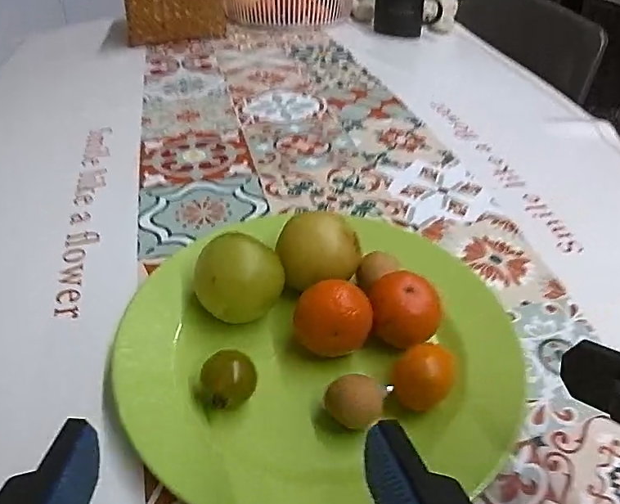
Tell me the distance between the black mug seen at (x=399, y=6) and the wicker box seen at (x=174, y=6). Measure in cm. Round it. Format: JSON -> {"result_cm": 36}
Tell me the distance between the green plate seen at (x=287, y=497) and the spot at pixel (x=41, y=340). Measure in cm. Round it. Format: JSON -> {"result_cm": 17}
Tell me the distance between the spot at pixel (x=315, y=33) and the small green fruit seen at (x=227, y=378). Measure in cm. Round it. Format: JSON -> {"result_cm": 69}
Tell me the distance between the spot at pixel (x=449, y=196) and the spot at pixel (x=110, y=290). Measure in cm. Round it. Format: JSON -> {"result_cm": 27}
